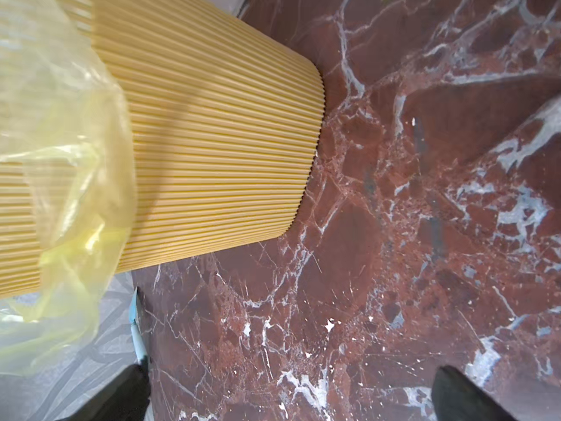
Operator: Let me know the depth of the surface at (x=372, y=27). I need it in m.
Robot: ~0.248m.
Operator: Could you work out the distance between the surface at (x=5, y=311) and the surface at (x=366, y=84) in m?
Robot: ~0.316m.
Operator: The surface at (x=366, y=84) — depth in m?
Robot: ~0.255m.
